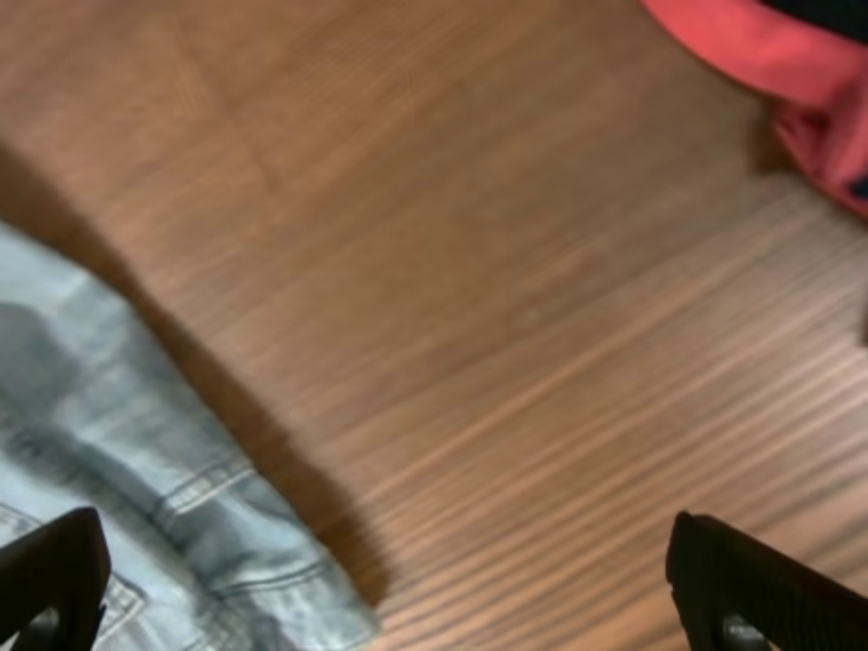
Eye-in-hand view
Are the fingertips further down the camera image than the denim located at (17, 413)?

yes

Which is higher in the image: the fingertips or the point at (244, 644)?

the fingertips

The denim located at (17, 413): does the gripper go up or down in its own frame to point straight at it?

down

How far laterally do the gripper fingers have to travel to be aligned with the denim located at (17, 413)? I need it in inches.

6.4 inches left

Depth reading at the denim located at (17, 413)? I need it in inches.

9.6 inches

